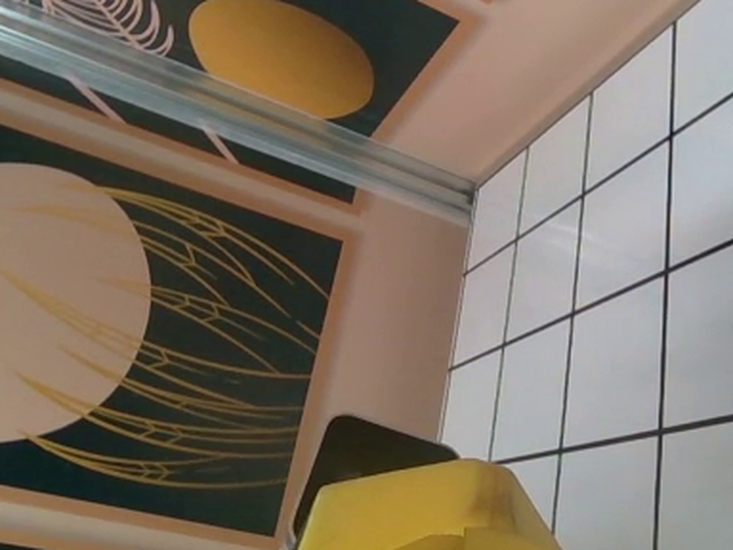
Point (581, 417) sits forty-eight centimetres from the camera.
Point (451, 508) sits eleven centimetres from the camera.
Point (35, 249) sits seventy-one centimetres from the camera.
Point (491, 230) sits seventy-two centimetres from the camera.
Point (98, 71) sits seventy-six centimetres from the camera.
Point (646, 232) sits forty-eight centimetres from the camera.
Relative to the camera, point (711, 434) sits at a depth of thirty-seven centimetres.
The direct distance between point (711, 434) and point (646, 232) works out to sixteen centimetres.
